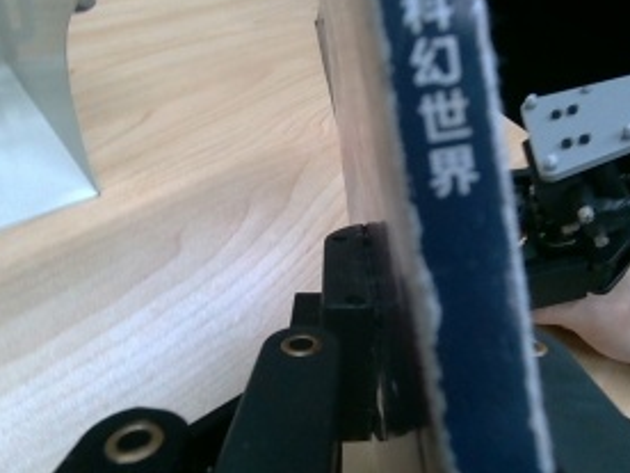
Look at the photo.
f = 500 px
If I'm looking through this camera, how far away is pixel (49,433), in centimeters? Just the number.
20.7
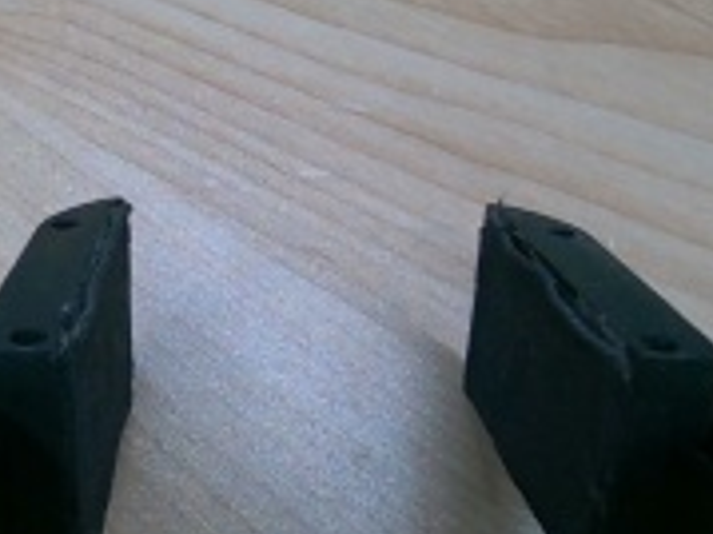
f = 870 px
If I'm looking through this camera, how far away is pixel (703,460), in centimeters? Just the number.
7.4
